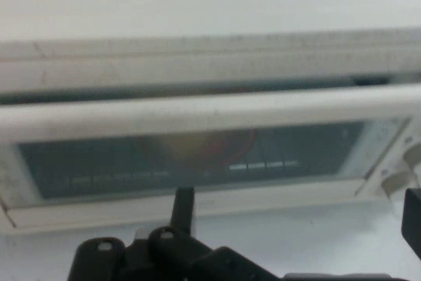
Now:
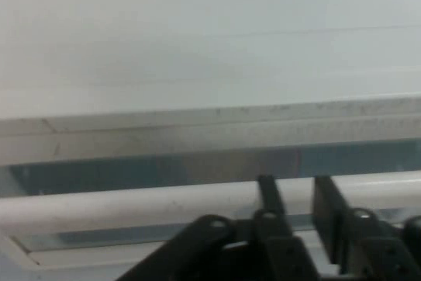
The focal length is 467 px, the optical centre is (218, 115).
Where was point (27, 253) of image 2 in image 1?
[5, 211]
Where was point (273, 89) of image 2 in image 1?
[230, 24]
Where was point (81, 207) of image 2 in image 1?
[67, 112]
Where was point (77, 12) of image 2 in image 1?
out of view
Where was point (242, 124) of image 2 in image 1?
[204, 54]
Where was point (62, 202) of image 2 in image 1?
[51, 107]
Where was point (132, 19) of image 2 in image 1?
out of view
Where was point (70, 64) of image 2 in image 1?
[57, 2]
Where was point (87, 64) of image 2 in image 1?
[71, 3]
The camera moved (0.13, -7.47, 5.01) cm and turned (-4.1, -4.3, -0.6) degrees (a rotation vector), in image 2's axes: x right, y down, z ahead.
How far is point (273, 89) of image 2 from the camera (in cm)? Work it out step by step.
In image 1: (230, 24)
Lens distortion: small
With the camera's turn undone = (230, 24) rotated by (4.1, 4.3, 0.6) degrees = (267, -11)
Disparity in y = -11 − 89 = -100 px
Pixels from centre = -11 − 115 = -126 px
Depth = (focal length × move down − pixels from centre × move ahead) / disparity = (467 × (-7.47) − (-126) × 5.01) / (-100) = (-3488.49 − (-631.26)) / (-100) = -2857.23 / (-100) = 28.6 cm
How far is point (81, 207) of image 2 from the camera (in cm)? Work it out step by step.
In image 1: (67, 112)
Lens distortion: small
With the camera's turn undone = (67, 112) rotated by (4.1, 4.3, 0.6) degrees = (105, 78)
Disparity in y = 78 − 207 = -129 px
Pixels from centre = 78 − 115 = -37 px
Depth = (focal length × move down − pixels from centre × move ahead) / disparity = (467 × (-7.47) − (-37) × 5.01) / (-129) = (-3488.49 − (-185.37)) / (-129) = -3303.12 / (-129) = 25.6 cm
